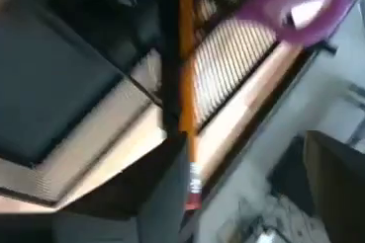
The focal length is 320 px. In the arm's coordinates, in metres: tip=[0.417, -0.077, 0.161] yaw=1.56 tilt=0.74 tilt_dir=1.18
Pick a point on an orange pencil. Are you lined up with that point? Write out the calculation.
Orange pencil: pixel (184, 85)
Where the gripper would land, going straight down: (70, 8)
Gap right in the image ≈ 0.026 m
Gap up in the image ≈ -0.027 m
Image right, in the arm's axes = (cos(yaw), sin(yaw)) = (cos(1.56), sin(1.56)) = (0.011, 1.000)
Image up, in the arm's axes = (-sin(yaw), cos(yaw)) = (-1.000, 0.011)
Move = gap right · image right + gap up · image up = 0.026 · (0.011, 1.000) + (-0.027) · (-1.000, 0.011) = (0.027, 0.026) m
New position = tip + move = (0.417, -0.077) + (0.027, 0.026) = (0.444, -0.051) m
Distance to move = √(0.027² + 0.026²) = 0.037 m
Lined up (within 0.02 m)? 0.037 ≥ 0.02, so no
